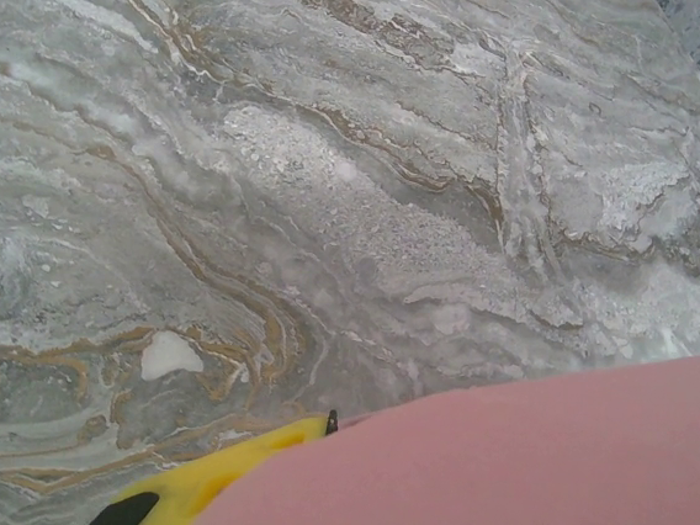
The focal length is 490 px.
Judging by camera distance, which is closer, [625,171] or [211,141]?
[211,141]

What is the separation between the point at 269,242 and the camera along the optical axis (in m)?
0.217

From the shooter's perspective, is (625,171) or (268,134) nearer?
(268,134)

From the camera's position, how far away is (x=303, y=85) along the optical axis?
26.5 cm

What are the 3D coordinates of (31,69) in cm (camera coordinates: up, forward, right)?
(8.1, 20.4, -13.4)

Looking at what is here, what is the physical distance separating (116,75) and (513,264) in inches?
8.84

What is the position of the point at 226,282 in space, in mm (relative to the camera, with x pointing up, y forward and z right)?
(-8, 201, -51)

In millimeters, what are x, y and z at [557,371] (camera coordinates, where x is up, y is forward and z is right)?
(-59, 257, 111)

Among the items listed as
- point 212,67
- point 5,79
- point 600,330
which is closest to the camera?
point 5,79

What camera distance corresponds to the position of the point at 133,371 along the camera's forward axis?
0.568ft

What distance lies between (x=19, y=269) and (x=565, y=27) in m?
0.457

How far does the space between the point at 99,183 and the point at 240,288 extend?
7.1 cm

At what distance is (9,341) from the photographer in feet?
0.529

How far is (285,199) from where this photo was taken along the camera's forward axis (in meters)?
0.230

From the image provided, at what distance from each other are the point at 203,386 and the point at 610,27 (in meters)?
0.510

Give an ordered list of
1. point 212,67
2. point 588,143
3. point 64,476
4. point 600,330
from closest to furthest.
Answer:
point 64,476
point 212,67
point 600,330
point 588,143

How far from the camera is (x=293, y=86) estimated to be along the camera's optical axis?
10.32 inches

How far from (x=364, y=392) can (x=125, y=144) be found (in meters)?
0.147

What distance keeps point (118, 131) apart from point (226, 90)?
0.058 m

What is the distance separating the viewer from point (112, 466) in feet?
0.522

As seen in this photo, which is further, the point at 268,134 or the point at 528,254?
the point at 528,254

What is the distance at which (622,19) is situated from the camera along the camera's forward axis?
49.2 centimetres

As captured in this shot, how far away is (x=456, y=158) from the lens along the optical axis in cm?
29.3
